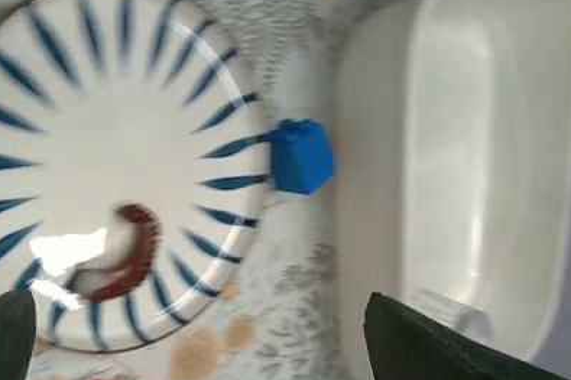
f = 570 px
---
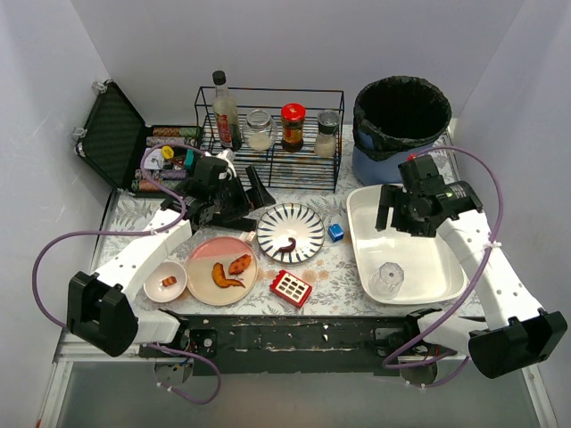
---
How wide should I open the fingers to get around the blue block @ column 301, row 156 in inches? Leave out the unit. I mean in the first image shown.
1.7
